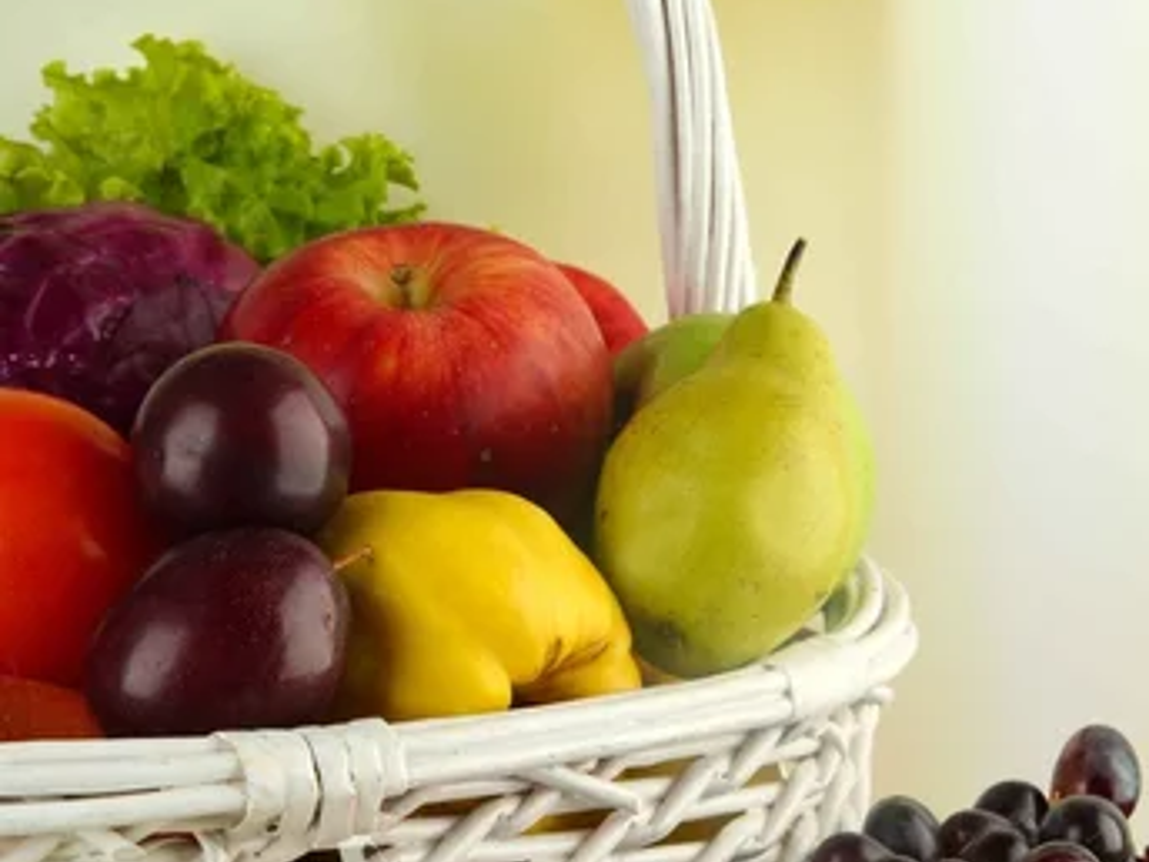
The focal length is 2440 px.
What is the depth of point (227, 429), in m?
0.760
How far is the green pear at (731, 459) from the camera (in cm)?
88.0
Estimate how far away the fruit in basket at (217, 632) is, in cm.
72.7
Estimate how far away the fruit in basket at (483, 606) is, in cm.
79.9
